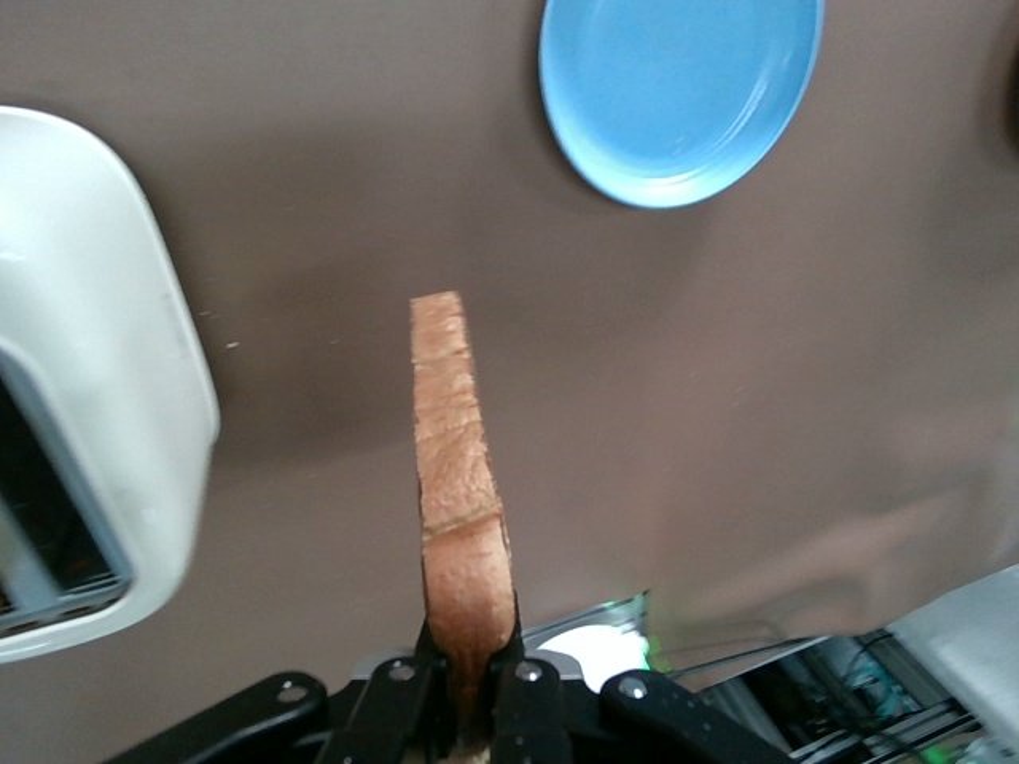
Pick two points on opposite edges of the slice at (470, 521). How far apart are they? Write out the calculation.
Actual size ≈ 1.7 cm
Edge pixels: (421, 526), (503, 519)
Apparent size = sqrt((503 - 421)^2 + (526 - 519)^2) = 82 px
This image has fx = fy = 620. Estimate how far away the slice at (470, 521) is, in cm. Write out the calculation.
Distance from the camera = focal length * actual size / apparent size = 620 * 1.7 / 82 = 12.9 cm
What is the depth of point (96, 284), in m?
0.252
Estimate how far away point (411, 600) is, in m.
0.583
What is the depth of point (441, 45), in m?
0.362
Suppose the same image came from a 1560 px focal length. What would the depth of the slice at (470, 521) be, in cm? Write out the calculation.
Distance from the camera = focal length * actual size / apparent size = 1560 * 1.7 / 82 = 32.3 cm
